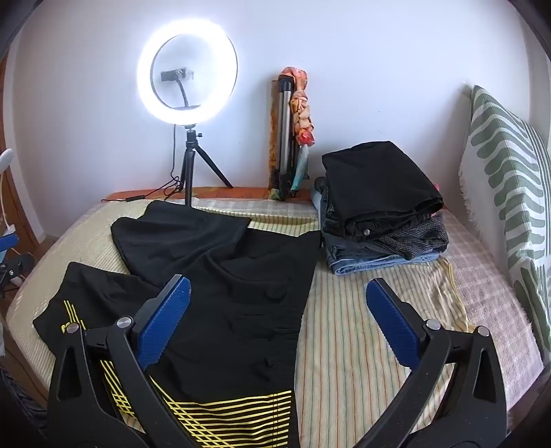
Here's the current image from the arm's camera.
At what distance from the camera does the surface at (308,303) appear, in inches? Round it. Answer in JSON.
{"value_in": 11}
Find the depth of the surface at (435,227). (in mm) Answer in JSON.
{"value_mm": 268}
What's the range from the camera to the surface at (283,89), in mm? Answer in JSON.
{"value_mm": 398}
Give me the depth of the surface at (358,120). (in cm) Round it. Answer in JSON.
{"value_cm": 47}
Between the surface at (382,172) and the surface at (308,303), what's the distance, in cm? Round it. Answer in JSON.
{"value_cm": 23}
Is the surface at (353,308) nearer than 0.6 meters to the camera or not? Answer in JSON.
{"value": true}
